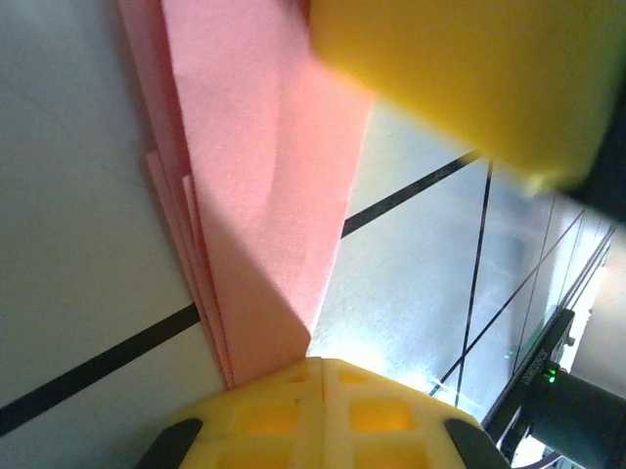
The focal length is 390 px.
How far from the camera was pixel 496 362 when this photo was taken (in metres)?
0.24

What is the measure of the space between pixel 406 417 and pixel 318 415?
0.053ft

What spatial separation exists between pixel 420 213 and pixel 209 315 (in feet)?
0.22

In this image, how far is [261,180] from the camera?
0.210ft

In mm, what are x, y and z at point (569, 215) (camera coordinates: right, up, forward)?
(179, 15, 266)

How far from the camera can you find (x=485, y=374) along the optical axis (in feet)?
0.73

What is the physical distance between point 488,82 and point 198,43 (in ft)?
0.12

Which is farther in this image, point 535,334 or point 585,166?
point 535,334

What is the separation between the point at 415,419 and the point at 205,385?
38 millimetres

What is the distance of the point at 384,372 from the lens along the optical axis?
4.93 inches

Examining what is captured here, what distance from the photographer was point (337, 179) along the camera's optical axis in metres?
0.08

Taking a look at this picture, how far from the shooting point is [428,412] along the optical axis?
0.217 ft

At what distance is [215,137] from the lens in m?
0.06

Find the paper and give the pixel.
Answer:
(265, 195)

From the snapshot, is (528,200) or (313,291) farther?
(528,200)

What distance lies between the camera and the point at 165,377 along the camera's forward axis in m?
0.06

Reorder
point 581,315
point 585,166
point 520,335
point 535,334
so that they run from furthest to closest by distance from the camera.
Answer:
point 581,315, point 535,334, point 520,335, point 585,166

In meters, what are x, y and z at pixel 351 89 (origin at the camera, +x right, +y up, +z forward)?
(0.007, 0.027, 0.070)
